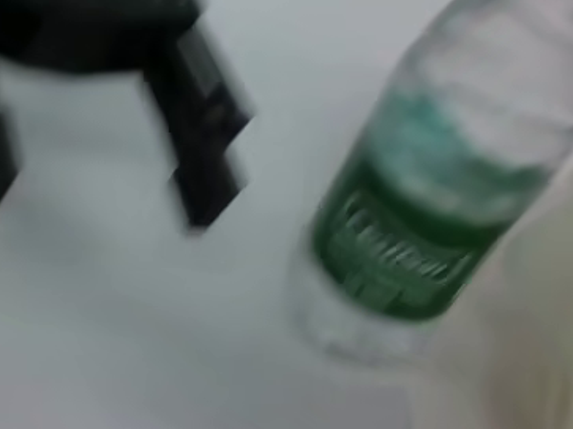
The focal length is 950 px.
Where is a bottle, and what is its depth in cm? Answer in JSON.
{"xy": [482, 114], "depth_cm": 27.7}
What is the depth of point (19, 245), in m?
0.365
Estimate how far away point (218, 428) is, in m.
0.329
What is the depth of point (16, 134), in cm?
40.8
